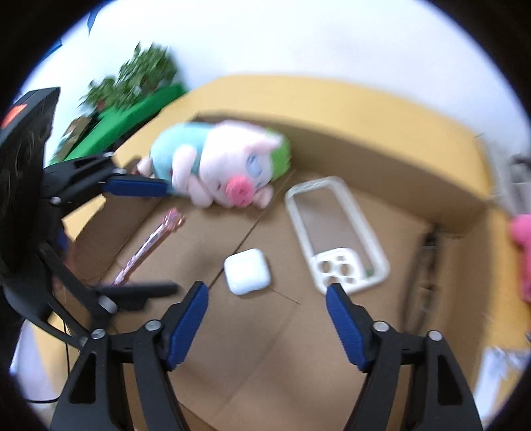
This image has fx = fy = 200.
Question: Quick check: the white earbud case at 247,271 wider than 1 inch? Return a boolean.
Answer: True

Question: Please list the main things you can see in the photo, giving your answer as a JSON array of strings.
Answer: ["gripper with blue tips", "cardboard box", "plush toy", "small white case", "white frame with two round holes", "thin pinkish item", "dark item", "green plant"]

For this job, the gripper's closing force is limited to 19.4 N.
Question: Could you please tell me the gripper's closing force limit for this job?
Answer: The closing force limit is 19.4 N.

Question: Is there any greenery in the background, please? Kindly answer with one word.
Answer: Yes

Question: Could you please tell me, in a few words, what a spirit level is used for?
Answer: Checking whether a surface is level

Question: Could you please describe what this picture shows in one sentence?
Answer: A black and blue gripper reaches over an open cardboard box that holds a plush toy, a small white case, a white-framed item and a few other things.

